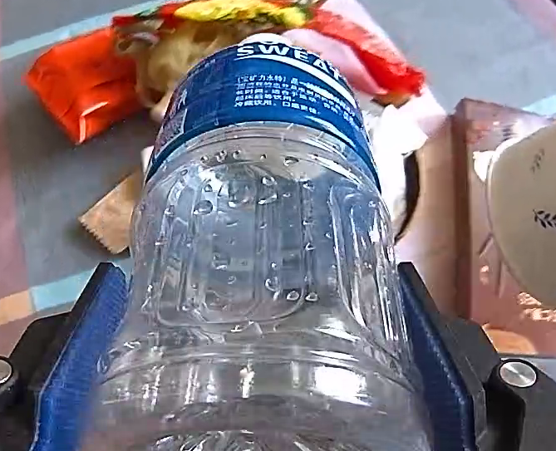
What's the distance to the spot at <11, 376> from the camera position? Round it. 7 cm
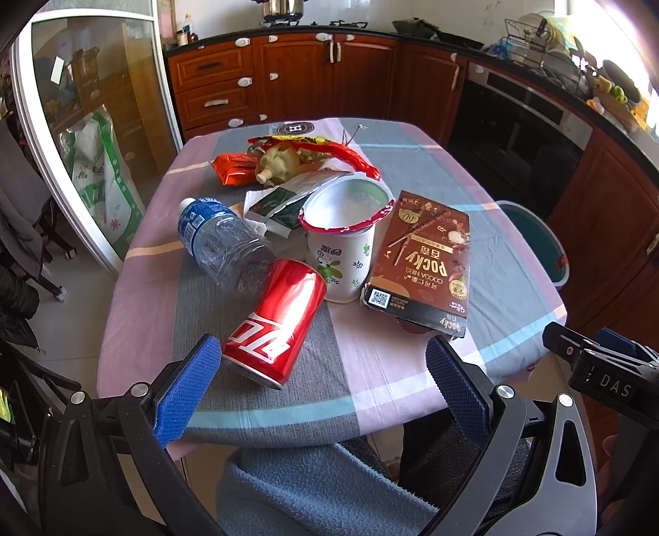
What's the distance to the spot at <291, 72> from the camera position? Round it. 101 cm
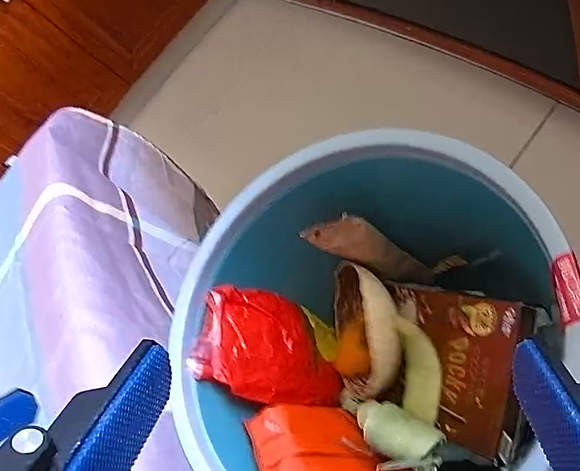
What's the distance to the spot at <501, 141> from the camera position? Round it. 68 cm
